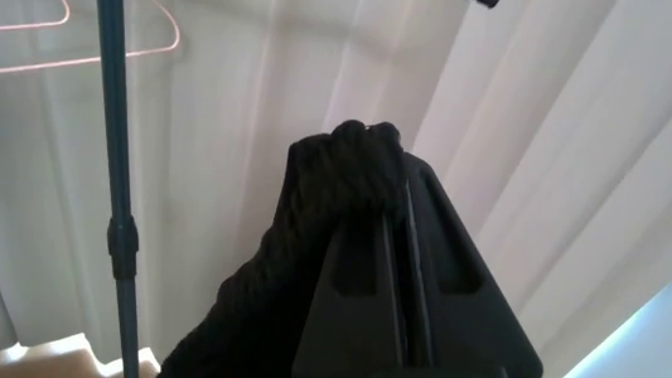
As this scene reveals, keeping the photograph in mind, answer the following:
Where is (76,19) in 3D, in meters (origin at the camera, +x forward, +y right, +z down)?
(0.640, -0.397, -0.260)

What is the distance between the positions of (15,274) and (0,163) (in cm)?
31.6

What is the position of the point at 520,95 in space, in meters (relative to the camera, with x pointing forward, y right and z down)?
(0.630, 0.293, -0.149)

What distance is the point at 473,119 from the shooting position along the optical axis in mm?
664

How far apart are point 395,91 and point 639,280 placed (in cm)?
68.8

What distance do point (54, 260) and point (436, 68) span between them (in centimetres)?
96.6

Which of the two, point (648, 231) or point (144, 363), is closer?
point (648, 231)

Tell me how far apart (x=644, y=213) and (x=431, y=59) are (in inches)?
20.70

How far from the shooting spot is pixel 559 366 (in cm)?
104.0

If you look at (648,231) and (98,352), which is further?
(98,352)

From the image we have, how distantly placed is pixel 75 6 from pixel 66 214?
1.499 feet

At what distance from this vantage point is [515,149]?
2.260 feet

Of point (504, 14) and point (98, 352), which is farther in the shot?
point (98, 352)

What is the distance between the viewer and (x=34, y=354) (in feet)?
3.752

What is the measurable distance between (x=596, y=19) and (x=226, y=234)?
2.561ft

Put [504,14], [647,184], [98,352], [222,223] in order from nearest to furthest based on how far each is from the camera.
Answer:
[504,14] < [647,184] < [222,223] < [98,352]

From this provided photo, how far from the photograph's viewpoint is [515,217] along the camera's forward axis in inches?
30.60

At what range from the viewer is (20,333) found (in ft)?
3.643

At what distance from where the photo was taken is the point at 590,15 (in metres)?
0.549

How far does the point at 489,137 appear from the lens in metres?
0.682

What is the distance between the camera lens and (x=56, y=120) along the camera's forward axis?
29.36 inches

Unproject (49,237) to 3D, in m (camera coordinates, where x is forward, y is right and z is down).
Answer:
(0.947, -0.640, 0.109)

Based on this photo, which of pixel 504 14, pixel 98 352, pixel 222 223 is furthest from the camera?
pixel 98 352
